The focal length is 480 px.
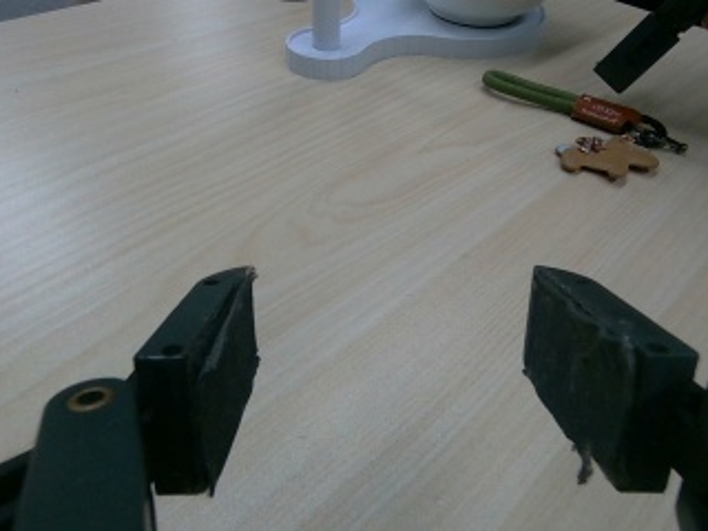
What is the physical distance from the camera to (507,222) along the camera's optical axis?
9.55 inches

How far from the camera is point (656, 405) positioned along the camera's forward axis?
66mm

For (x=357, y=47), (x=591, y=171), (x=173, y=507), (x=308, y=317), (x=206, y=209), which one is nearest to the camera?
(x=173, y=507)

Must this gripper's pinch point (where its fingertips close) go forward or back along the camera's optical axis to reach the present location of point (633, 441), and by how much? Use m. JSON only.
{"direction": "back", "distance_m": 0.046}

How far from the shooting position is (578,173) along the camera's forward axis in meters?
0.276

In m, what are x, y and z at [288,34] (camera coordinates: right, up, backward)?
(-0.053, 0.187, -0.388)

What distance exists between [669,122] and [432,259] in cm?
22.3

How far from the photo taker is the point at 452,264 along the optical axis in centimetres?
22.0

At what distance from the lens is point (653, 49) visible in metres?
0.275

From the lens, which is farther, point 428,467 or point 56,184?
point 56,184

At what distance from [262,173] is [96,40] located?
0.707 feet

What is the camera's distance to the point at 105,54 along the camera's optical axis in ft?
1.137

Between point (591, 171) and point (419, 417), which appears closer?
point (419, 417)

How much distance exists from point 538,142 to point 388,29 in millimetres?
153

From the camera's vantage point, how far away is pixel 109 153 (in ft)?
0.866

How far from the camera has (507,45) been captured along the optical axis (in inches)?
14.72

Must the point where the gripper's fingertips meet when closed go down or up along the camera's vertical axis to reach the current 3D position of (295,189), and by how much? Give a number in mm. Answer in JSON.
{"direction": "up", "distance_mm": 47}

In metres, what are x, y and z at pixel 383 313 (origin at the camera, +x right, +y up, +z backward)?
(0.012, -0.020, -0.200)

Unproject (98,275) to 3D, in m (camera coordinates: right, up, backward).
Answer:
(-0.109, -0.004, -0.204)

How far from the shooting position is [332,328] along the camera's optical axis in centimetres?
19.2

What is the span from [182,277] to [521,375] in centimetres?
14.4

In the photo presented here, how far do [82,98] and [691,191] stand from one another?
1.214 feet

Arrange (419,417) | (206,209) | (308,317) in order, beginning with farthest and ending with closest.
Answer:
1. (206,209)
2. (308,317)
3. (419,417)

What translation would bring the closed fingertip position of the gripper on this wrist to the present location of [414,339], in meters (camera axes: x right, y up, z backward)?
(0.015, -0.022, -0.078)

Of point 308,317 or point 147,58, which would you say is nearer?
point 308,317

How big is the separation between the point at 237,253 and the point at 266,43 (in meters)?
0.229

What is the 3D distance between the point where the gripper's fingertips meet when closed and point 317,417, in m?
0.073
